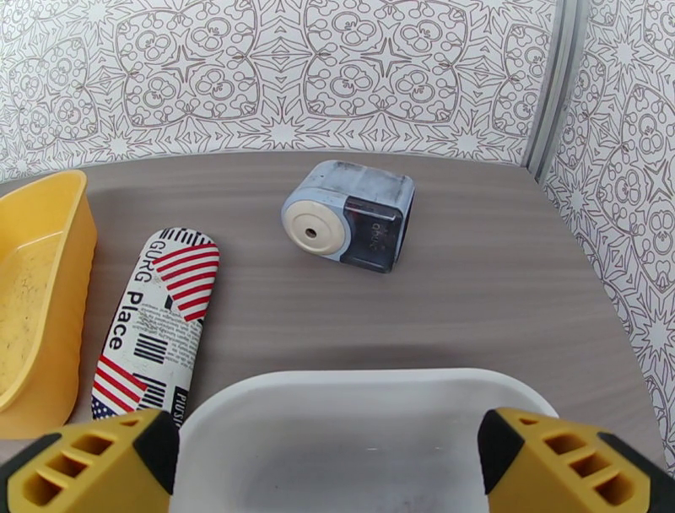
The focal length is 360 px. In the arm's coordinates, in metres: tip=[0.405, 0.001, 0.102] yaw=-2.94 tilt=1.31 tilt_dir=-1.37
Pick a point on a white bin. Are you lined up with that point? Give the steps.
White bin: pixel (353, 440)
Going straight down, the gripper lands at: (338, 489)
Offset right in the picture ~ 0.008 m
Offset up in the picture ~ 0.026 m
Picture right, in the arm's axes = (cos(yaw), sin(yaw)) = (cos(-2.94), sin(-2.94)) = (-0.980, -0.200)
Picture up, in the arm's axes = (-sin(yaw), cos(yaw)) = (0.200, -0.980)
Move = offset right * picture right + offset up * picture up = 0.008 * (-0.980, -0.200) + 0.026 * (0.200, -0.980) = (-0.003, -0.027) m
Goal = tip + move = (0.405, 0.001) + (-0.003, -0.027) = (0.402, -0.026) m
Distance to move = sqrt((-0.003)**2 + (-0.027)**2) = 0.027 m
Lined up (within 0.02 m)? 0.027 >= 0.02, so no
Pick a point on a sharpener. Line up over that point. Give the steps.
Sharpener: pixel (350, 216)
Going straight down, the gripper lands at: (338, 489)
Offset right in the picture ~ 0.009 m
Offset up in the picture ~ 0.162 m
Picture right, in the arm's axes = (cos(yaw), sin(yaw)) = (cos(-2.94), sin(-2.94)) = (-0.980, -0.200)
Picture up, in the arm's axes = (-sin(yaw), cos(yaw)) = (0.200, -0.980)
Move = offset right * picture right + offset up * picture up = 0.009 * (-0.980, -0.200) + 0.162 * (0.200, -0.980) = (0.024, -0.161) m
Goal = tip + move = (0.405, 0.001) + (0.024, -0.161) = (0.429, -0.160) m
Distance to move = sqrt(0.024**2 + (-0.161)**2) = 0.163 m
Lined up to begin with (within 0.02 m)? 0.163 >= 0.02, so no
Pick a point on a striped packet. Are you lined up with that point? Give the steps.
Striped packet: pixel (156, 325)
Going straight down, the gripper lands at: (338, 489)
Offset right in the picture ~ -0.105 m
Offset up in the picture ~ 0.078 m
Picture right, in the arm's axes = (cos(yaw), sin(yaw)) = (cos(-2.94), sin(-2.94)) = (-0.980, -0.200)
Picture up, in the arm's axes = (-sin(yaw), cos(yaw)) = (0.200, -0.980)
Move = offset right * picture right + offset up * picture up = -0.105 * (-0.980, -0.200) + 0.078 * (0.200, -0.980) = (0.118, -0.055) m
Goal = tip + move = (0.405, 0.001) + (0.118, -0.055) = (0.523, -0.054) m
Distance to move = sqrt(0.118**2 + (-0.055)**2) = 0.130 m
Lined up (within 0.02 m)? 0.130 >= 0.02, so no
